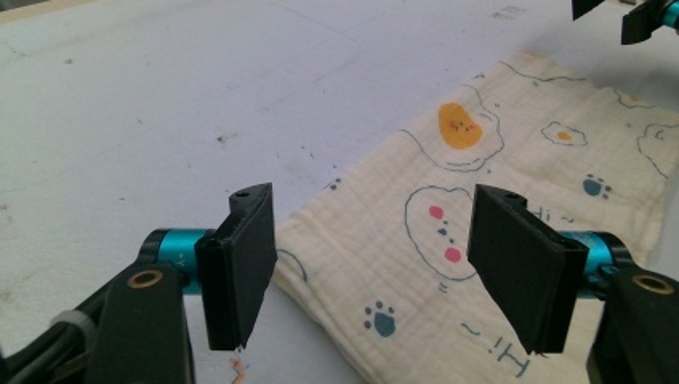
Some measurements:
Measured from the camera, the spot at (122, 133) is 21.6 centimeters away.
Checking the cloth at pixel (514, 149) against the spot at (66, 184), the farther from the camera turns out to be the cloth at pixel (514, 149).
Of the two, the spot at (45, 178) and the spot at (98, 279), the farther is the spot at (45, 178).
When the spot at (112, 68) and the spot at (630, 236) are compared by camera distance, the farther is the spot at (112, 68).
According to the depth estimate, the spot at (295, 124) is 23.4 centimeters from the camera.
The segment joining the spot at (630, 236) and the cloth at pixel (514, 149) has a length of 8.0 centimeters.
